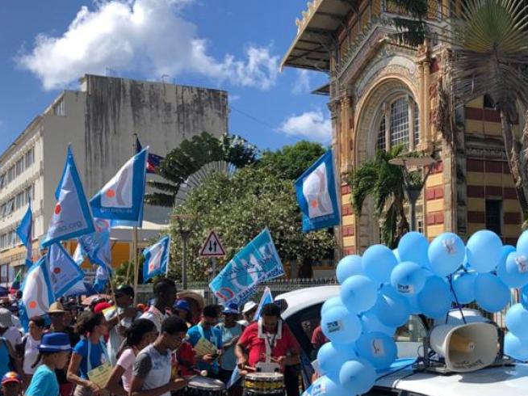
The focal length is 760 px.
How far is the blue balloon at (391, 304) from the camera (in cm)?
476.2
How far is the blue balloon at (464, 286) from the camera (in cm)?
498.8
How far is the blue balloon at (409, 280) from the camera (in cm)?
469.9
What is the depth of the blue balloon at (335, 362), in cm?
459.8
